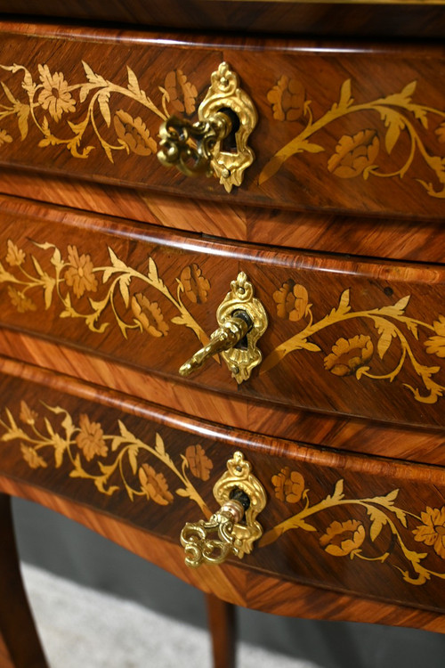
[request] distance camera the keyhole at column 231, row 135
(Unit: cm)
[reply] 66.1 cm
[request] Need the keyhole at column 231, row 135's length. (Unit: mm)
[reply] 25 mm
